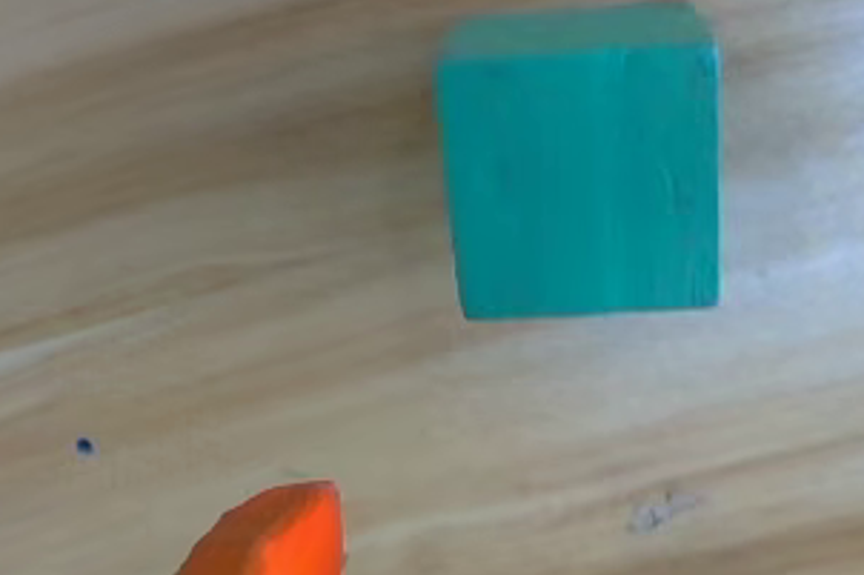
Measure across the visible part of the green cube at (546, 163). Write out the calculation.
Actual span ≈ 4.0 cm
Edges: (443, 171), (720, 152)
Span in pixels = √((720 - 443)² + (171 - 152)²) = 278 px
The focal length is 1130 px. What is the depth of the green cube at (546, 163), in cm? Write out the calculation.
Depth = focal length × actual span / span in pixels = 1130 × 4.0 / 278 = 16.3 cm
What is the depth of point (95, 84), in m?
0.197
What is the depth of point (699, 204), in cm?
16.8
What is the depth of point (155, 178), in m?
0.205
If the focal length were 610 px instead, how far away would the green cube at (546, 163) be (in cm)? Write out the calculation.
Depth = focal length × actual span / span in pixels = 610 × 4.0 / 278 = 8.8 cm
